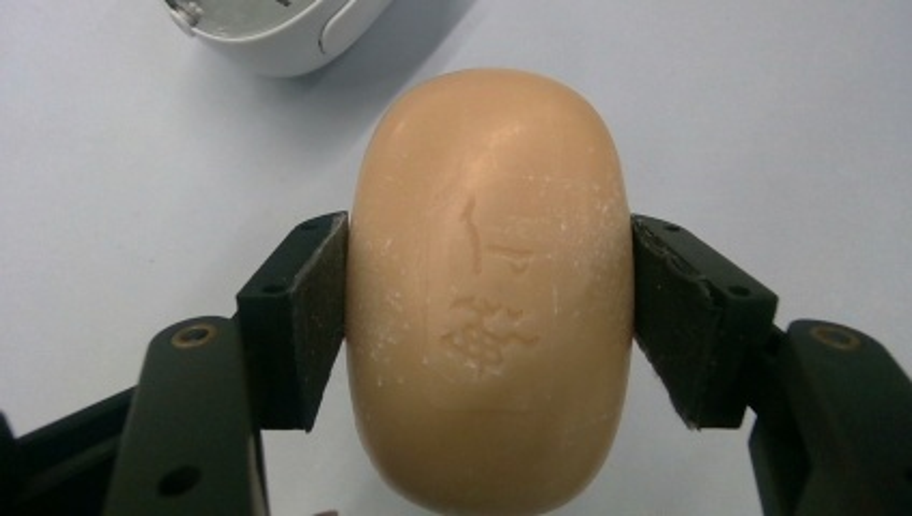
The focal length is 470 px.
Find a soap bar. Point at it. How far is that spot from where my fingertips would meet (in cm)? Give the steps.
Where the fingertips would meet: at (476, 238), depth: about 10.8 cm
Soap bar: at (489, 310), depth: about 7.7 cm
Forward = object depth - fingertip depth = 7.7 - 10.8 = -3.1 cm
Right of the fingertips: about 0.1 cm
Down from the fingertips: about 1.3 cm
Distance = sqrt(forward^2 + right^2 + down^2) = sqrt((-3.1)^2 + 0.1^2 + 1.3^2) = 3.4 cm
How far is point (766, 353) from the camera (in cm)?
7.3
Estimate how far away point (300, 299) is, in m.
0.073
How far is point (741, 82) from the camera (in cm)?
19.9
